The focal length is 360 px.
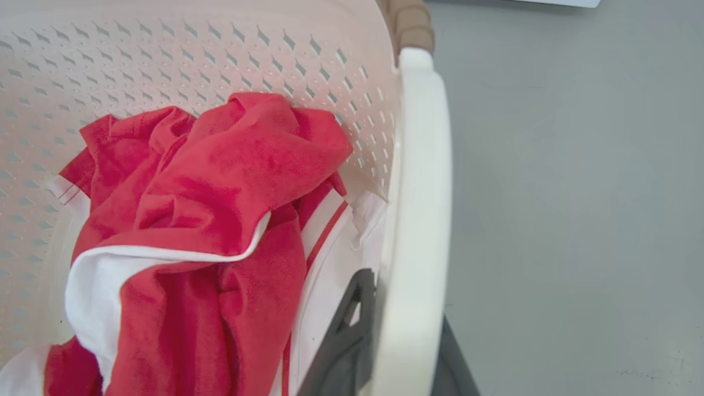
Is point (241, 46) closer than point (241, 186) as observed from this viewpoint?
No

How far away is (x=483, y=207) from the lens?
218mm

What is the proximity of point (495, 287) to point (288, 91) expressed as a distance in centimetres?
15.6

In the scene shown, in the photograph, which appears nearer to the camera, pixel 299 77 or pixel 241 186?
pixel 241 186

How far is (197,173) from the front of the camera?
13.6 cm

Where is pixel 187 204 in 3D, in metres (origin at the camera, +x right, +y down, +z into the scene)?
(-0.057, 0.002, 0.131)

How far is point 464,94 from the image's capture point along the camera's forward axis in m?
0.246

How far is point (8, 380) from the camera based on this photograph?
0.141 metres

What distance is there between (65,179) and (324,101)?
0.632 ft

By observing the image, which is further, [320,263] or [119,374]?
[320,263]

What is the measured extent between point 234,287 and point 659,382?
215 millimetres

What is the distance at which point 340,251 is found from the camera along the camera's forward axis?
0.172 meters

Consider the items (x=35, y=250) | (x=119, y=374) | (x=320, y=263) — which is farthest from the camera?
(x=35, y=250)

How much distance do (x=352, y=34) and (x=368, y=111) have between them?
0.107 ft

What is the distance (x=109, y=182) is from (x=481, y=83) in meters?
0.250

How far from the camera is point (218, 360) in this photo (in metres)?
0.135

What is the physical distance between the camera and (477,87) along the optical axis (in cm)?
24.5

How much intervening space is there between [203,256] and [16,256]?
197 mm

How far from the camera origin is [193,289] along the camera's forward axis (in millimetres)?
133

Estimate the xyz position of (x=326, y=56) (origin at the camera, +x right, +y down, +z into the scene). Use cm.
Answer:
(-1.1, -6.0, 16.5)

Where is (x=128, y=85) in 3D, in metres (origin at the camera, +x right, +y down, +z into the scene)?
(-0.125, -0.063, 0.220)

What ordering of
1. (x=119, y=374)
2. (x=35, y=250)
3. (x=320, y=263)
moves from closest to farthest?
(x=119, y=374) < (x=320, y=263) < (x=35, y=250)

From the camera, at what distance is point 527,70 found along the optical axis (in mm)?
240
